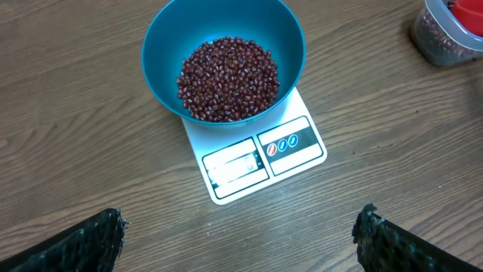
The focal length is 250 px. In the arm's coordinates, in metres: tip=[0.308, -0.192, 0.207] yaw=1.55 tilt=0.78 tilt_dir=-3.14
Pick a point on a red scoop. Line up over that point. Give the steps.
Red scoop: pixel (469, 15)
Going straight down, the gripper lands at: (245, 219)
Error right in the image ≈ 0.275 m
Error up in the image ≈ 0.241 m
Image right, in the arm's axes = (cos(yaw), sin(yaw)) = (cos(1.55), sin(1.55)) = (0.021, 1.000)
Image up, in the arm's axes = (-sin(yaw), cos(yaw)) = (-1.000, 0.021)
Move = error right × image right + error up × image up = 0.275 × (0.021, 1.000) + 0.241 × (-1.000, 0.021) = (-0.235, 0.280) m
Target = tip + move = (0.308, -0.192) + (-0.235, 0.280) = (0.073, 0.088) m
Length of the move = √((-0.235)² + 0.280²) = 0.366 m
Lined up already (within 0.02 m)? 0.366 ≥ 0.02, so no
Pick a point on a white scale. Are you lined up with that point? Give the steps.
White scale: pixel (253, 154)
Going straight down, the gripper lands at: (245, 219)
Error right in the image ≈ 0.010 m
Error up in the image ≈ 0.076 m
Image right, in the arm's axes = (cos(yaw), sin(yaw)) = (cos(1.55), sin(1.55)) = (0.021, 1.000)
Image up, in the arm's axes = (-sin(yaw), cos(yaw)) = (-1.000, 0.021)
Move = error right × image right + error up × image up = 0.010 × (0.021, 1.000) + 0.076 × (-1.000, 0.021) = (-0.076, 0.012) m
Target = tip + move = (0.308, -0.192) + (-0.076, 0.012) = (0.232, -0.180) m
Length of the move = √((-0.076)² + 0.012²) = 0.077 m
Lined up (within 0.02 m)? 0.077 ≥ 0.02, so no
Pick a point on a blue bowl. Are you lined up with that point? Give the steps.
Blue bowl: pixel (192, 22)
Going straight down, the gripper lands at: (245, 219)
Error right in the image ≈ -0.066 m
Error up in the image ≈ 0.226 m
Image right, in the arm's axes = (cos(yaw), sin(yaw)) = (cos(1.55), sin(1.55)) = (0.021, 1.000)
Image up, in the arm's axes = (-sin(yaw), cos(yaw)) = (-1.000, 0.021)
Move = error right × image right + error up × image up = -0.066 × (0.021, 1.000) + 0.226 × (-1.000, 0.021) = (-0.227, -0.061) m
Target = tip + move = (0.308, -0.192) + (-0.227, -0.061) = (0.081, -0.253) m
Length of the move = √((-0.227)² + (-0.061)²) = 0.235 m
Lined up (within 0.02 m)? 0.235 ≥ 0.02, so no
